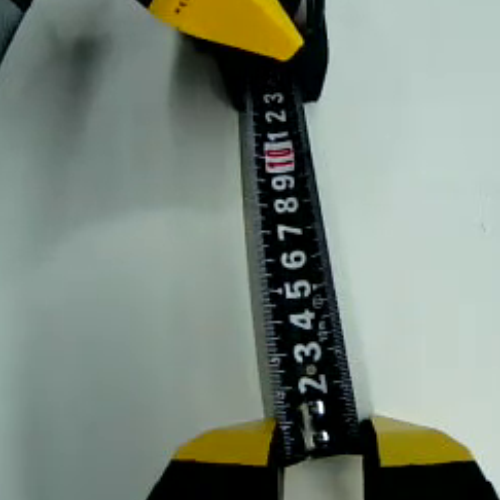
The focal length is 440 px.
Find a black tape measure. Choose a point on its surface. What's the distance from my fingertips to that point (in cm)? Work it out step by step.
Where the fingertips would meet: pixel (322, 415), depth: about 12.5 cm
Black tape measure: pixel (301, 342), depth: about 11.7 cm
Ahead = object depth - fingertip depth = 11.7 - 12.5 = -0.8 cm
Right of the fingertips: about -0.6 cm
Down from the fingertips: about -2.7 cm
Total distance = sqrt(ahead^2 + right^2 + down^2) = sqrt((-0.8)^2 + (-0.6)^2 + (-2.7)^2) = 2.9 cm
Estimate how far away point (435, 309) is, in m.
0.141
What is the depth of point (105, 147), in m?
0.176
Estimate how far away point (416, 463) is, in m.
0.081
